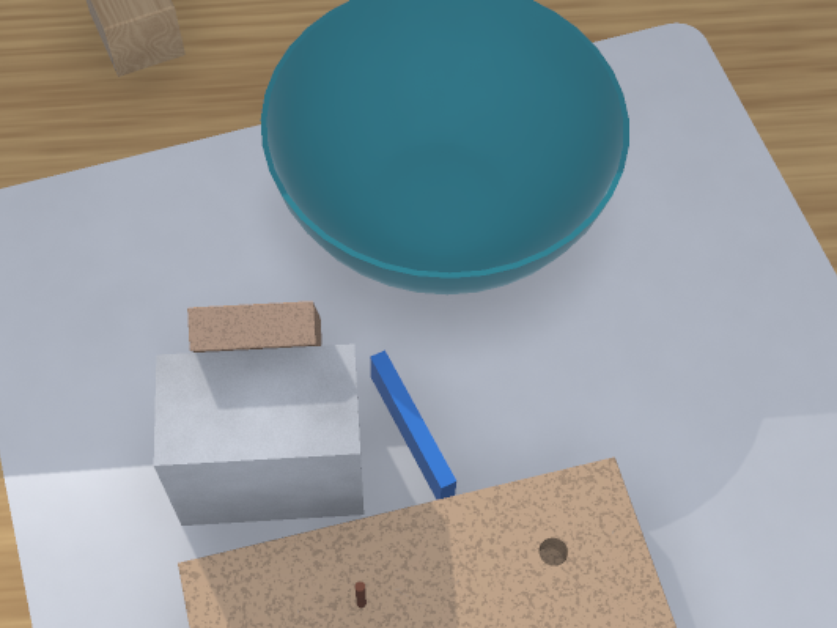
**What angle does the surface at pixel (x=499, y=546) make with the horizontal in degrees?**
0

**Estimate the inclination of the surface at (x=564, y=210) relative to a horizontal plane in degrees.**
50

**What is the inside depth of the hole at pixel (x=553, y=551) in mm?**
15

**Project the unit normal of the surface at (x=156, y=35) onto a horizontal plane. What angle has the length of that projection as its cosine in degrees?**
0

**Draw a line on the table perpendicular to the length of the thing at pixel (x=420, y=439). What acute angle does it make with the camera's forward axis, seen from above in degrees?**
63

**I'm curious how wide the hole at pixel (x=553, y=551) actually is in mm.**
14

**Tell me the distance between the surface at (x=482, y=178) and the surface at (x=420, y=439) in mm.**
174

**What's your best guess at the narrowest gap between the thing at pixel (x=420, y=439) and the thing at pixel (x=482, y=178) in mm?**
32

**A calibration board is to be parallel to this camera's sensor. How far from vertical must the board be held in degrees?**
61

